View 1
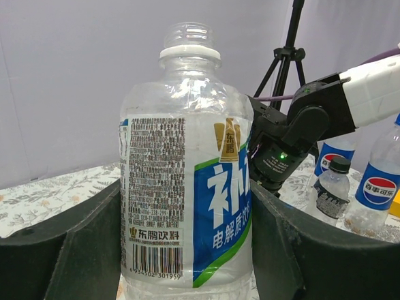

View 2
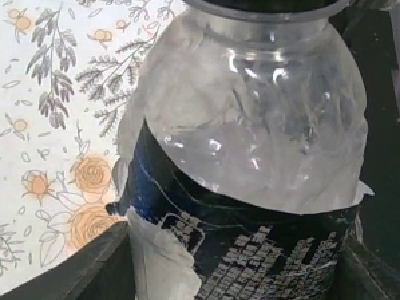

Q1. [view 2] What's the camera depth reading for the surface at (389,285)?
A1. 0.096 m

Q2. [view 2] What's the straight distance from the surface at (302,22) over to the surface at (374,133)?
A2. 0.372 m

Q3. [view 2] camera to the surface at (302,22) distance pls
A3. 0.090 m

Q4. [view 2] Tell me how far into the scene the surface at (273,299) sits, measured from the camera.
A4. 0.112 m

